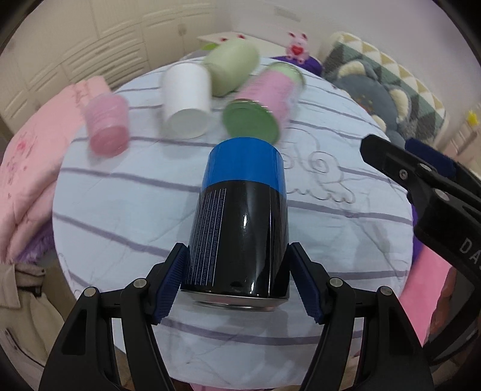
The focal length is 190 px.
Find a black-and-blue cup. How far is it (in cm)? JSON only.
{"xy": [240, 217], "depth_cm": 9.5}
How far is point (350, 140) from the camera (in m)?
0.223
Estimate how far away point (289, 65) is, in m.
0.202
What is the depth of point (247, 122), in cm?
17.5
